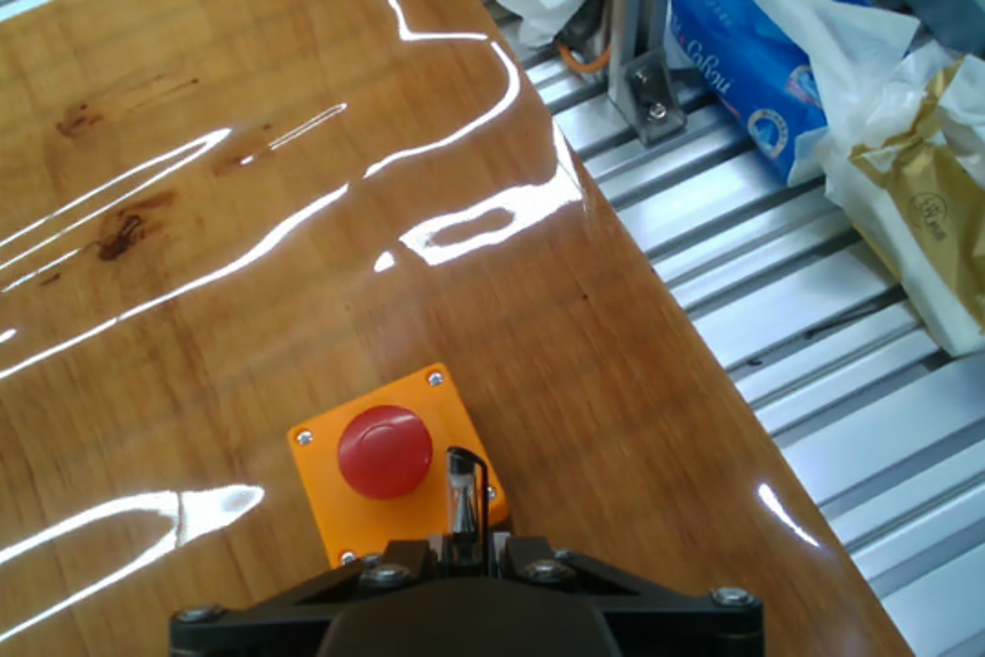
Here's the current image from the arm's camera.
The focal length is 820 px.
How wide do my fingers need to spread to hold the red button, in cm?
3.9 cm
Camera distance of the red button, in cm?
33.7 cm
